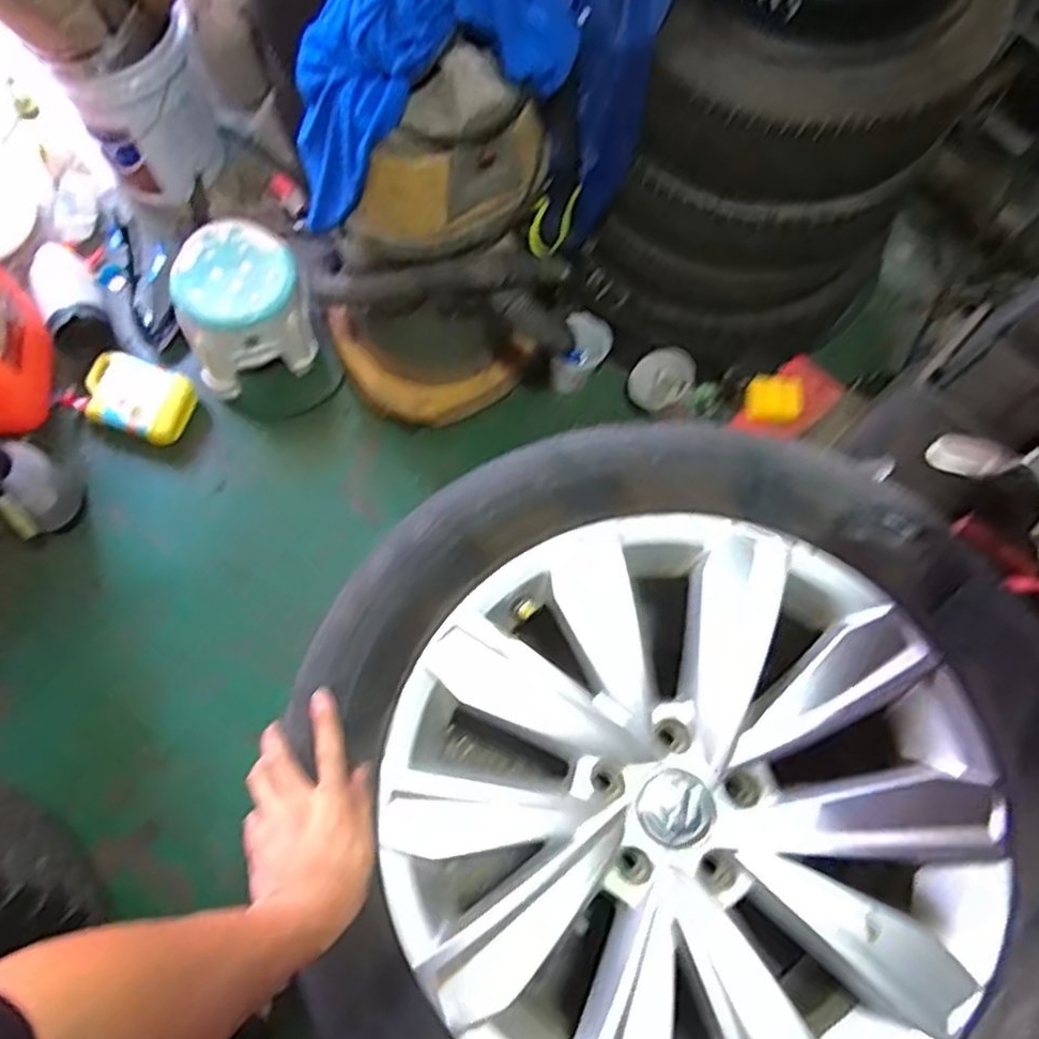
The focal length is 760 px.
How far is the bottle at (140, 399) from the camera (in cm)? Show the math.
Opposite edges: (85, 378), (191, 419)
Real span ≈ 24.2 cm
Span in the image = √((191 − 85)² + (419 − 378)²) = 114 px
Depth = focal length × real span / span in the image = 760 × 24.2 / 114 = 161.3 cm
